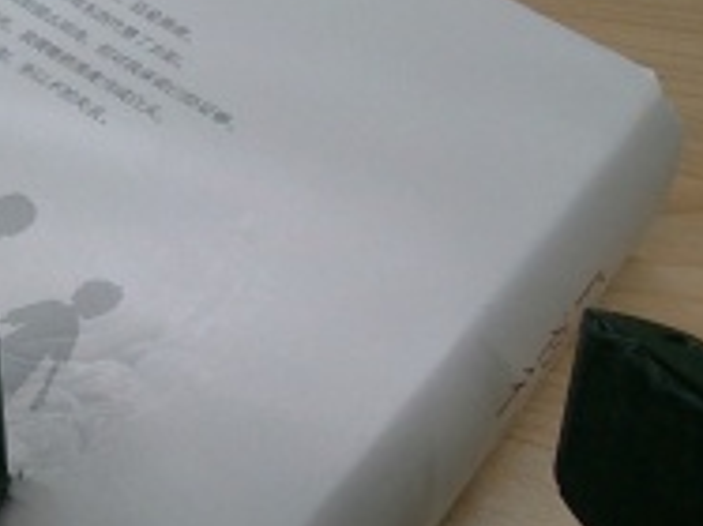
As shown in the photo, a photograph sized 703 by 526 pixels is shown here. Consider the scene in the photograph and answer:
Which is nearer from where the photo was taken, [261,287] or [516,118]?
[261,287]

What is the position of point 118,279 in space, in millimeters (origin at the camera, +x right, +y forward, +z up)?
(-33, 112, -2)

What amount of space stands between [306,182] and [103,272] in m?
0.035

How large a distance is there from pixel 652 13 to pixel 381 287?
0.598ft

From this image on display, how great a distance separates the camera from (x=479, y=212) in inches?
5.06

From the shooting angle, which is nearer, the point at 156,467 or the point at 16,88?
the point at 156,467

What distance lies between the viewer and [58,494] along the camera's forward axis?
90mm

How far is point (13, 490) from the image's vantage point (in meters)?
0.090

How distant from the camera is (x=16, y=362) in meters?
0.100

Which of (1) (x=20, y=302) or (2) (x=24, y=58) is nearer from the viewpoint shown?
(1) (x=20, y=302)

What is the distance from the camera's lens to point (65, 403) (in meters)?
0.097

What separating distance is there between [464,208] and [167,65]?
0.201ft

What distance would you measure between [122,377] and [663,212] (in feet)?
0.468

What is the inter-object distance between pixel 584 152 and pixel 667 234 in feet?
0.200

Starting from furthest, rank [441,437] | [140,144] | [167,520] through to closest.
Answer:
[140,144] → [441,437] → [167,520]

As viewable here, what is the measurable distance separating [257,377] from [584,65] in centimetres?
9.4

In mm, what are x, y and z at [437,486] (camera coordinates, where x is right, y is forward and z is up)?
(12, 115, -31)

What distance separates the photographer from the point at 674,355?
0.085m

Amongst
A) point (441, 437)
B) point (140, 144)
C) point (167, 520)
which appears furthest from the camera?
point (140, 144)

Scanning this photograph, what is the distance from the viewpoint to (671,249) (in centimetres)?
19.2

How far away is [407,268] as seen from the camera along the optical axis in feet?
0.389

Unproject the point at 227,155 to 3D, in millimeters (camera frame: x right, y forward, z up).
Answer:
(-20, 133, 17)

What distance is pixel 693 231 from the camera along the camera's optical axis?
19.6 cm
